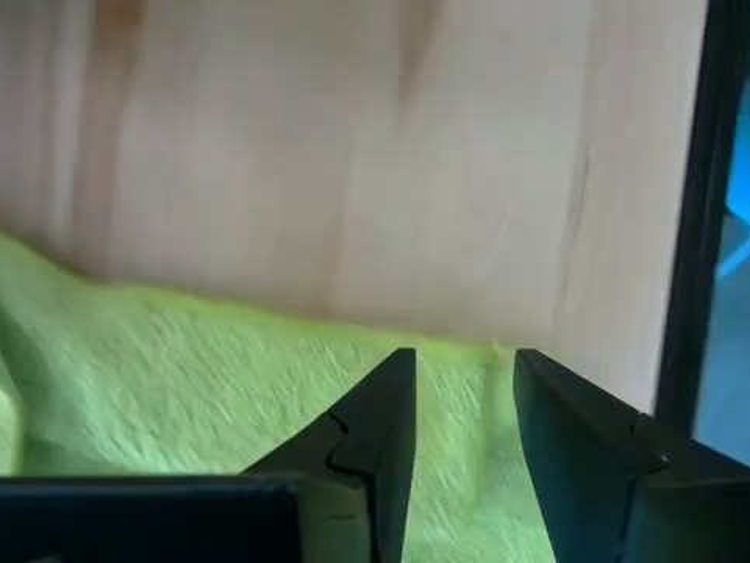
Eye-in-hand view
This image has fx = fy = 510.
Relative to the claw's center line in the wrist camera, how far up or down is the green towel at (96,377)? Shift 2.7 centimetres down to line up.
For the next grasp on the green towel, shift left or shift right? Left!
Please estimate how far the green towel lies ahead of the gripper tips along its pointing axis. 4.4 centimetres.
